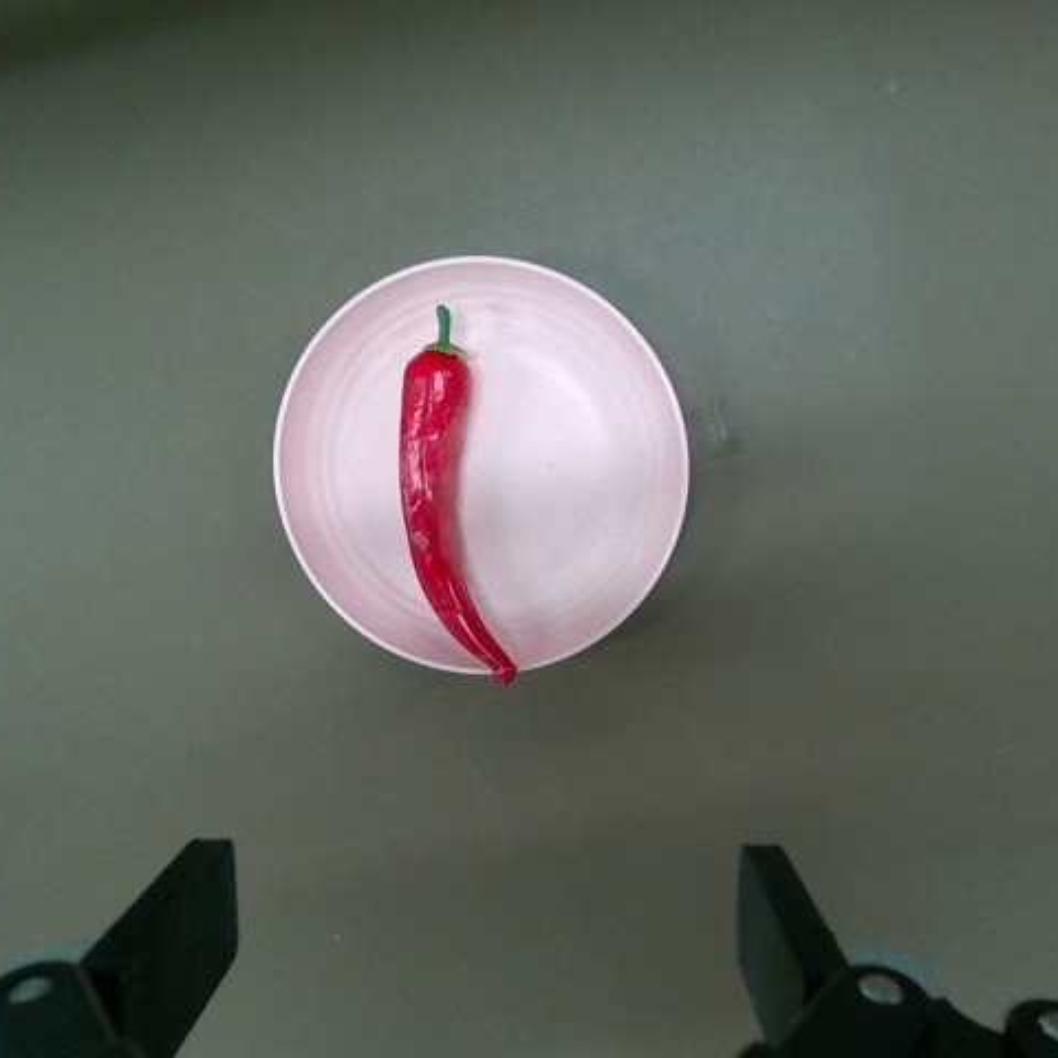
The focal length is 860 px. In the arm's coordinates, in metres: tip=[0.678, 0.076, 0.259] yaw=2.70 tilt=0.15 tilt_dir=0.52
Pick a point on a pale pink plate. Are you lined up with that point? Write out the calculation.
Pale pink plate: at (574, 474)
Going straight down, the gripper lands at: (570, 550)
Gap right in the image: about 0.003 m
Gap up in the image: about 0.037 m
Image right, in the arm's axes = (cos(yaw), sin(yaw)) = (cos(2.70), sin(2.70)) = (-0.904, 0.427)
Image up, in the arm's axes = (-sin(yaw), cos(yaw)) = (-0.427, -0.904)
Move = gap right * image right + gap up * image up = 0.003 * (-0.904, 0.427) + 0.037 * (-0.427, -0.904) = (-0.019, -0.032) m
New position = tip + move = (0.678, 0.076) + (-0.019, -0.032) = (0.659, 0.044) m
Distance to move = sqrt((-0.019)^2 + (-0.032)^2) = 0.037 m
Lined up (within 0.02 m)? 0.037 >= 0.02, so no
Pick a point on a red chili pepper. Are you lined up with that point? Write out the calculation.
Red chili pepper: at (437, 373)
Going straight down, the gripper lands at: (570, 550)
Gap right in the image: about -0.060 m
Gap up in the image: about 0.087 m
Image right, in the arm's axes = (cos(yaw), sin(yaw)) = (cos(2.70), sin(2.70)) = (-0.904, 0.427)
Image up, in the arm's axes = (-sin(yaw), cos(yaw)) = (-0.427, -0.904)
Move = gap right * image right + gap up * image up = -0.060 * (-0.904, 0.427) + 0.087 * (-0.427, -0.904) = (0.017, -0.104) m
New position = tip + move = (0.678, 0.076) + (0.017, -0.104) = (0.695, -0.028) m
Distance to move = sqrt(0.017^2 + (-0.104)^2) = 0.105 m
Lined up (within 0.02 m)? 0.105 >= 0.02, so no
